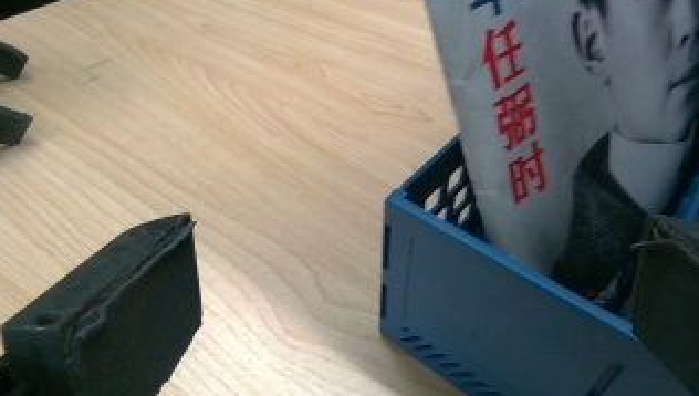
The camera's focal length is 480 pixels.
The surface at (332, 377) appears at a camera distance of 211 millimeters.
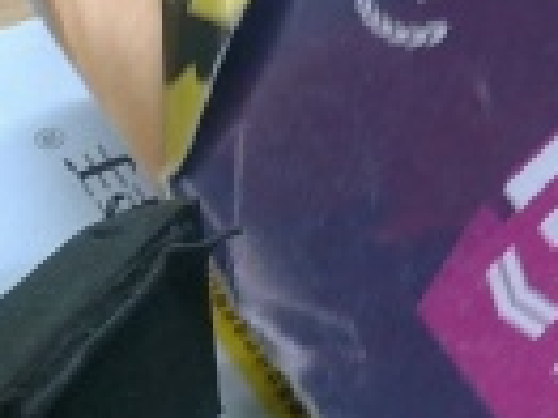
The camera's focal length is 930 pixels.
The surface at (555, 296) appears at a camera distance of 105 millimeters.
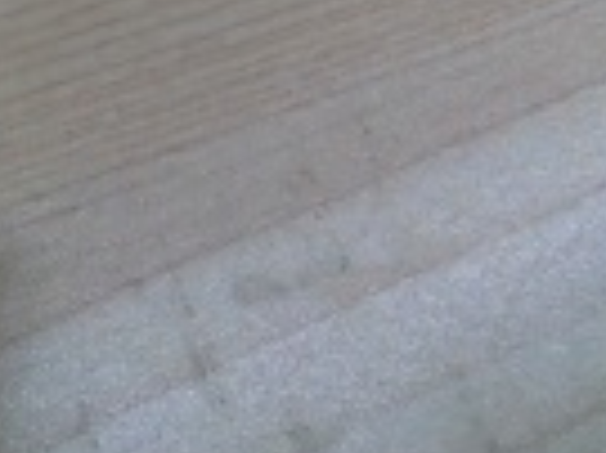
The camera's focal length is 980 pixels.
The surface at (127, 329) appears at a camera distance of 101 millimeters.
